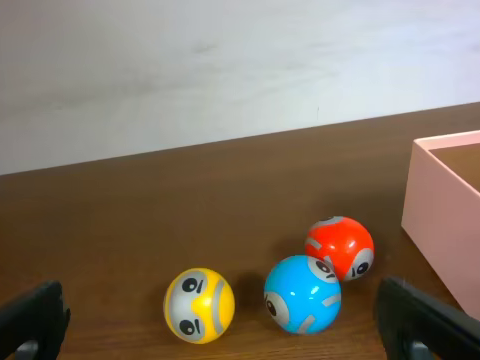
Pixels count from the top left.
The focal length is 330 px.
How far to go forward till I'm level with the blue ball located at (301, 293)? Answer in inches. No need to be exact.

4 inches.

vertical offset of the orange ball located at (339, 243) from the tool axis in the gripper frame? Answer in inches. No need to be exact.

4 inches down.

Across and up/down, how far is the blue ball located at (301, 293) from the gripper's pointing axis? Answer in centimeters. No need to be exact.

6 centimeters right / 10 centimeters down.

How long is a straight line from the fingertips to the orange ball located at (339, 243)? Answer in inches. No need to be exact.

8 inches.

